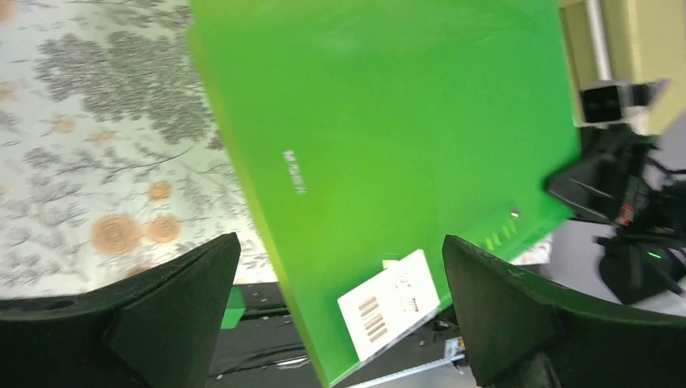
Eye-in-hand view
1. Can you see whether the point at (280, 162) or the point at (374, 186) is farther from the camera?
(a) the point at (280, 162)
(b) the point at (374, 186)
b
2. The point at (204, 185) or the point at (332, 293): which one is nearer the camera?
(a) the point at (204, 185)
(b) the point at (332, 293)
b
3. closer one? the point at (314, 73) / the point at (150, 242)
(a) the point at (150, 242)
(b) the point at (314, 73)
b
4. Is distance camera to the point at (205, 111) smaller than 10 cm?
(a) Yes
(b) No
b
